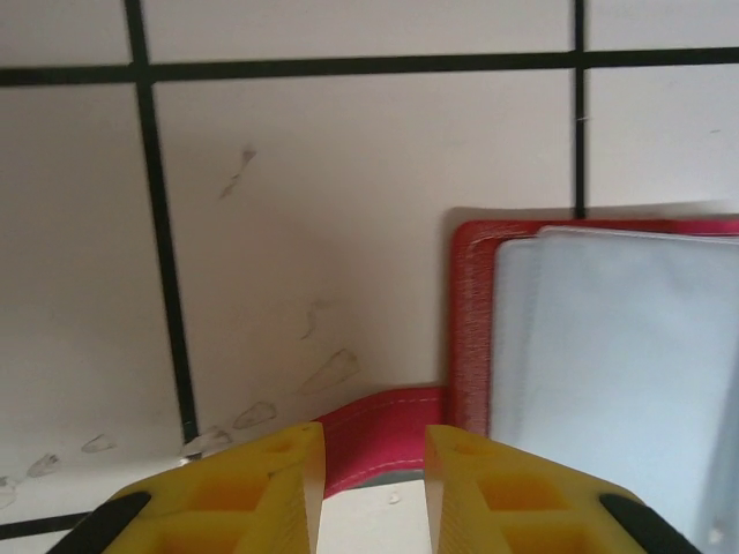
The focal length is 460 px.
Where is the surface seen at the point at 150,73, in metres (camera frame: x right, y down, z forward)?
(-0.046, -0.044, 0.096)

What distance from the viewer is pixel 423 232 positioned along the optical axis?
10.9 centimetres

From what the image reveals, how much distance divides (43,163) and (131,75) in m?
0.026

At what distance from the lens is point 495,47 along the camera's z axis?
0.105 meters

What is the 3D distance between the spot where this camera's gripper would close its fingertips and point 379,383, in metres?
0.021

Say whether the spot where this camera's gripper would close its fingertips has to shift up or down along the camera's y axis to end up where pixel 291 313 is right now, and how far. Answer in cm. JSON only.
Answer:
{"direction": "up", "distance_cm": 2.6}

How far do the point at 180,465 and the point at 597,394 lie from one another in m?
0.104

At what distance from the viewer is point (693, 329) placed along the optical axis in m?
0.115

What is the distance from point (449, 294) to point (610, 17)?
3.01 inches

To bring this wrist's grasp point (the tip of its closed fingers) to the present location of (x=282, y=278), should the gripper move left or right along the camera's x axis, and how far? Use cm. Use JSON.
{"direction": "left", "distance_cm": 2.1}

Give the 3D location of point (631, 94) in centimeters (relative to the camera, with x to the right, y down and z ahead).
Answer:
(6.5, -4.6, 11.1)

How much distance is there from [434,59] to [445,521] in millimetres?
94

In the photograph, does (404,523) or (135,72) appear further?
(404,523)

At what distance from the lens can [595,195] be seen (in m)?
0.114

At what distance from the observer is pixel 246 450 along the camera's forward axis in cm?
7.7

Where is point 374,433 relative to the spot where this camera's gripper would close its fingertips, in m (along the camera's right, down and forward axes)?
(0.000, 0.004, 0.019)

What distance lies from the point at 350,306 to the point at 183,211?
0.043 meters

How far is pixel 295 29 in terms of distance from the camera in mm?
99

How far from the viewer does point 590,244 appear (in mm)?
109

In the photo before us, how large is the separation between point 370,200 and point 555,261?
46mm

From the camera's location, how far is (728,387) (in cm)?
11.9

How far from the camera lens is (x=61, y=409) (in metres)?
0.104

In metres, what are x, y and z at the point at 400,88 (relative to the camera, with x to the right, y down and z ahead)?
(0.007, -0.044, 0.104)

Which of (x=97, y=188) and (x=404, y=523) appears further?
(x=404, y=523)
